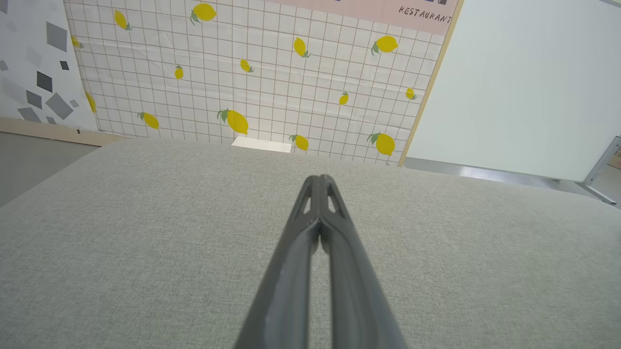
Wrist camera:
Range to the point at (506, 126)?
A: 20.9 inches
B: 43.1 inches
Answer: B
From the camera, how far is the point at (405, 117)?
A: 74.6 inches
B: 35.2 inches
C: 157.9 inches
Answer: B
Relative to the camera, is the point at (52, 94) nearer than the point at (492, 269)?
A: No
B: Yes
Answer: A
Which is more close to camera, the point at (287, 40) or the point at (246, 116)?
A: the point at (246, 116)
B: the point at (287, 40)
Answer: B
